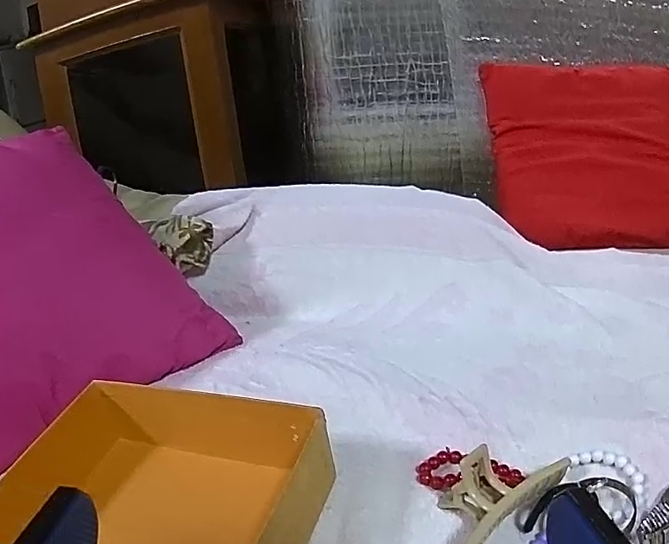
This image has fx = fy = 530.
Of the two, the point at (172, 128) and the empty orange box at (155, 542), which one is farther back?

point at (172, 128)

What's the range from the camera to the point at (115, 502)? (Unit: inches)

13.2

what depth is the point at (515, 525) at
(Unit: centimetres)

29.2

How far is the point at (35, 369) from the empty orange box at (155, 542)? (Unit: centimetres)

19.7

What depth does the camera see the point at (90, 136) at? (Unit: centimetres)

97.3

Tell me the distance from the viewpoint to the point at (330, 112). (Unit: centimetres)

108.7

